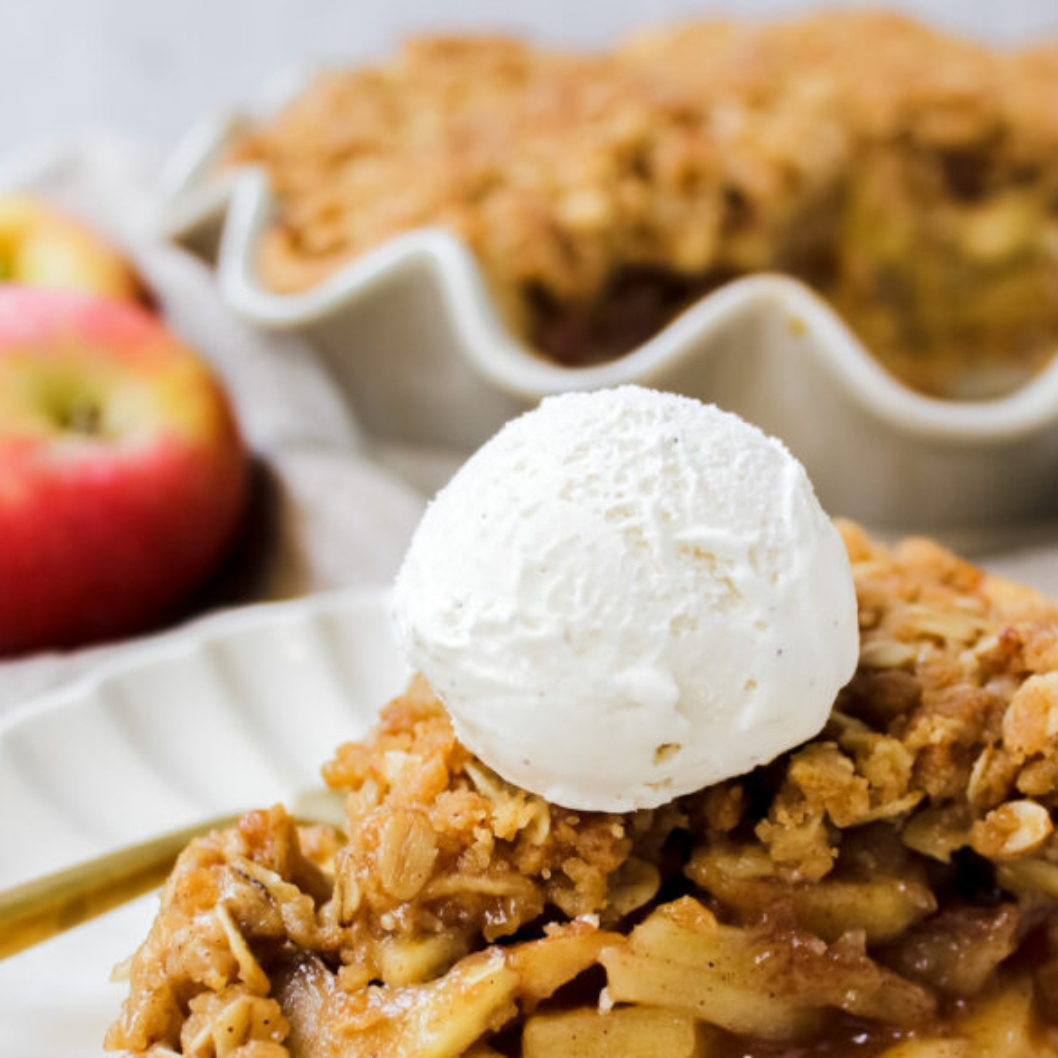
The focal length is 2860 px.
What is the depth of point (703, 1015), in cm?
31.6
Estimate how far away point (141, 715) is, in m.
0.394
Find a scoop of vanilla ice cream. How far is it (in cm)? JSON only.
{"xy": [627, 598], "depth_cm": 30.2}
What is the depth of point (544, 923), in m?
0.315
